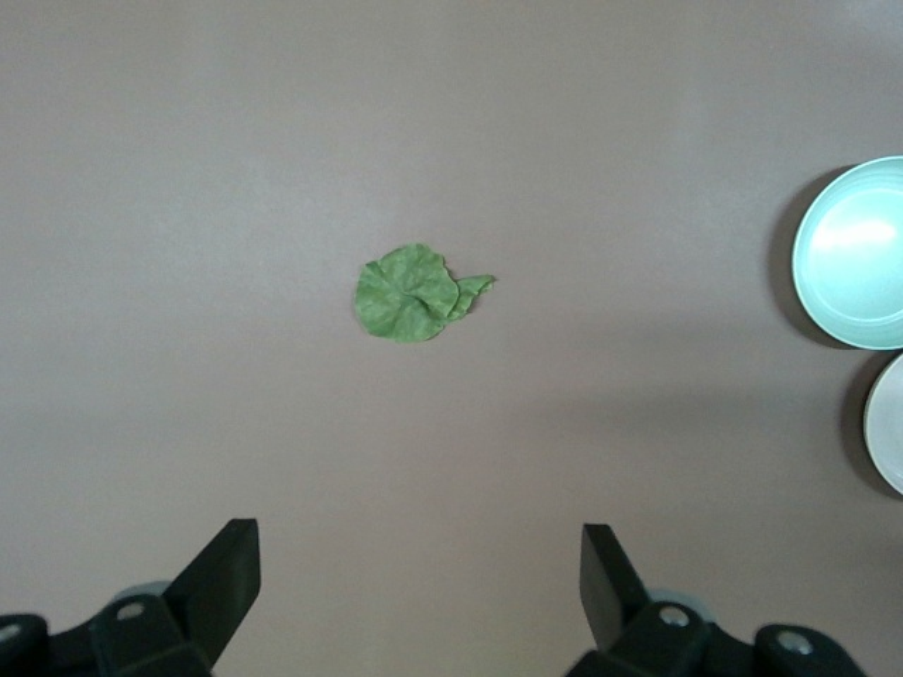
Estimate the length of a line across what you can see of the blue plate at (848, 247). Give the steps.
Physical span ≈ 17.9 cm
Opposite edges: (847, 172), (847, 343)
Span in pixels = 343 − 172 = 171 px
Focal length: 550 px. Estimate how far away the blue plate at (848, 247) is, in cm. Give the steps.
Depth = focal length × physical span / span in pixels = 550 × 17.9 / 171 = 57.6 cm
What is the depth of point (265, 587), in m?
0.653
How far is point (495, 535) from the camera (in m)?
0.636
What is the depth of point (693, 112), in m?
0.575
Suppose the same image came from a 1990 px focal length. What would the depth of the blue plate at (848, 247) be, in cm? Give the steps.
Depth = focal length × physical span / span in pixels = 1990 × 17.9 / 171 = 208.3 cm
